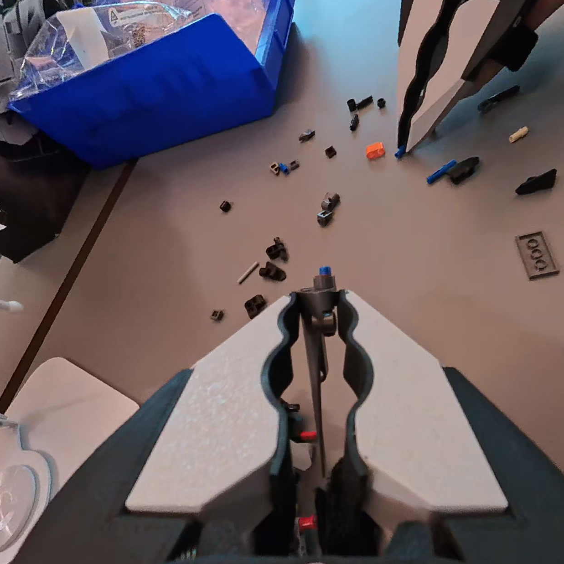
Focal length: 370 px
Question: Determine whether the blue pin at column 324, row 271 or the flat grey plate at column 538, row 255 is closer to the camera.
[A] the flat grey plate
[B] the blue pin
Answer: B

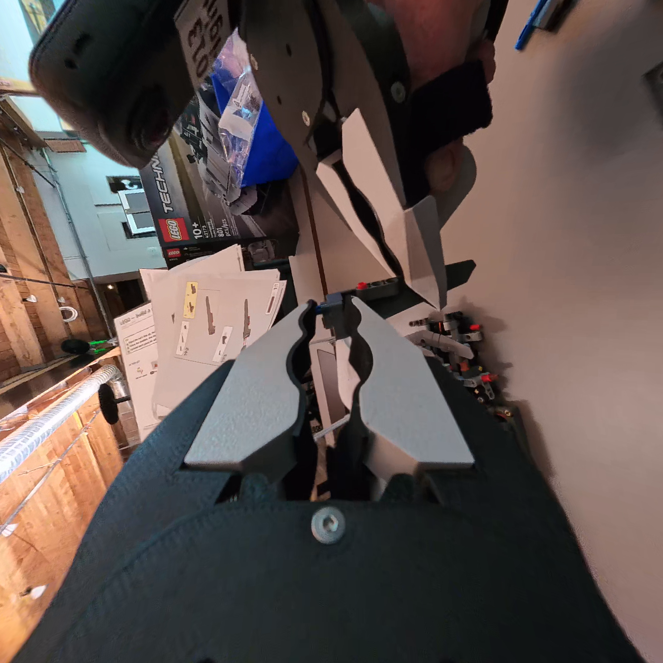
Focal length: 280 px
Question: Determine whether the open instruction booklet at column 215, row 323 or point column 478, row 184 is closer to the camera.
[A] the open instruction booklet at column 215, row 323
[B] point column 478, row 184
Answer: B

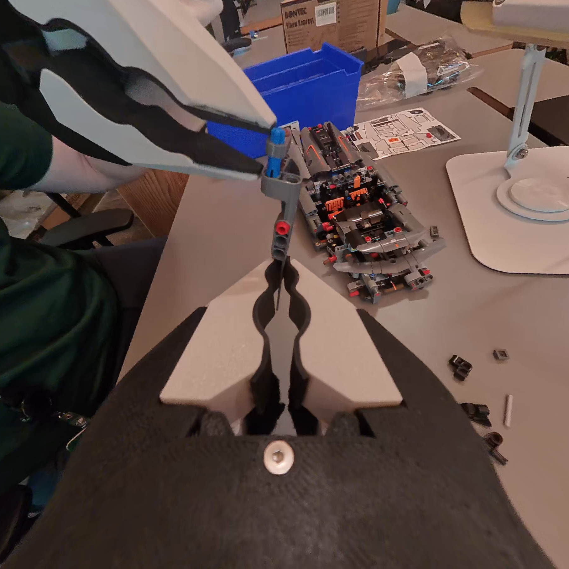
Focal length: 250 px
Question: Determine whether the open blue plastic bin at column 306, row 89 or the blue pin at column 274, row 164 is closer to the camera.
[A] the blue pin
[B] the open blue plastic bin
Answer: A

